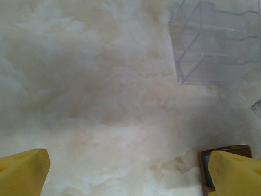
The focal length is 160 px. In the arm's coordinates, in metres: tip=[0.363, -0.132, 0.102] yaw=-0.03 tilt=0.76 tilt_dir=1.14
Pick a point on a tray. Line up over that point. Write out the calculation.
Tray: pixel (211, 45)
Where the gripper would land: (100, 148)
Error right in the picture ≈ 0.170 m
Error up in the picture ≈ 0.157 m
Picture right, in the arm's axes = (cos(yaw), sin(yaw)) = (cos(-0.03), sin(-0.03)) = (1.000, -0.030)
Picture up, in the arm's axes = (-sin(yaw), cos(yaw)) = (0.030, 1.000)
Move = error right × picture right + error up × picture up = 0.170 × (1.000, -0.030) + 0.157 × (0.030, 1.000) = (0.175, 0.152) m
New position = tip + move = (0.363, -0.132) + (0.175, 0.152) = (0.538, 0.020) m
Distance to move = √(0.175² + 0.152²) = 0.232 m
Lined up before moving (within 0.02 m)? 0.232 ≥ 0.02, so no
